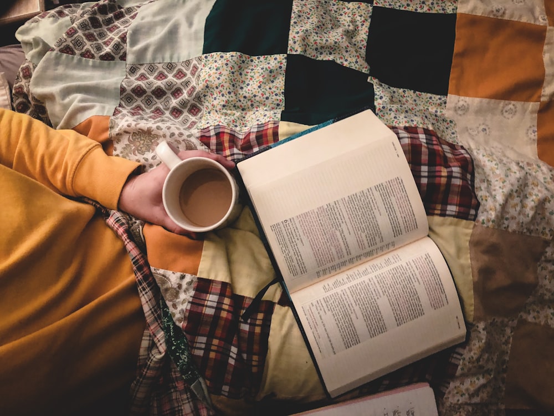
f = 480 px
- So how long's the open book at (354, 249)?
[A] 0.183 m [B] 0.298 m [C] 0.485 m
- [B]
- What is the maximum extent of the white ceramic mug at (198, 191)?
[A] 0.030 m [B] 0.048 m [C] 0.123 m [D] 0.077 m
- [C]
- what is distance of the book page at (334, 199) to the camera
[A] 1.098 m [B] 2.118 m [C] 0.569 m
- [C]
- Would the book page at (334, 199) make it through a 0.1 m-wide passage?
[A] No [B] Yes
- [A]
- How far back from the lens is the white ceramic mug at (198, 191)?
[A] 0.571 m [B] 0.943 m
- [A]
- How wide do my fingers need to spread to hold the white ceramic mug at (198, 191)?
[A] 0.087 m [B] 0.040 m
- [A]
